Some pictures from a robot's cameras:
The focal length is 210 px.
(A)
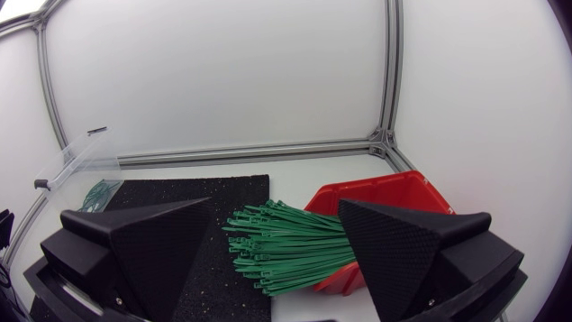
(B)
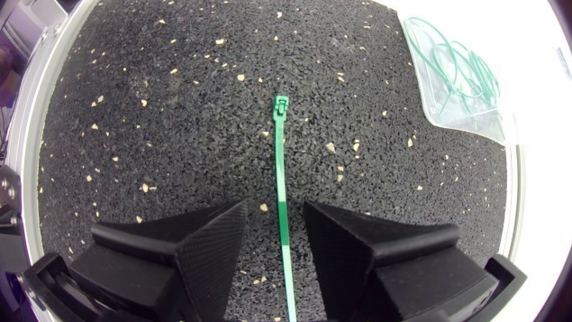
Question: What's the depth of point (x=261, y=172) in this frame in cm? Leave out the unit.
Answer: 11.9

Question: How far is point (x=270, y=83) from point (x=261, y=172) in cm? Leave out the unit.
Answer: 5.7

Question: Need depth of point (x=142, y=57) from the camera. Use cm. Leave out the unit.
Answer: 11.4

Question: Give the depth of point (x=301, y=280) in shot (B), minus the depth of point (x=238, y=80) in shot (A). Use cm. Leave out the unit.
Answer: -39.8

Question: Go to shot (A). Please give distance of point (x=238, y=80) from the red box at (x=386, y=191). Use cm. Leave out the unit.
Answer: 44.9

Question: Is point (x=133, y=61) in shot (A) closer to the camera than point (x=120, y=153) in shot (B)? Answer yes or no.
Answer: No

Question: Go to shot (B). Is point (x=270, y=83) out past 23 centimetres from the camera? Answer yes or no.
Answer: No

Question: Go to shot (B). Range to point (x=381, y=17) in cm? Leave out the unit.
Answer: 15.1

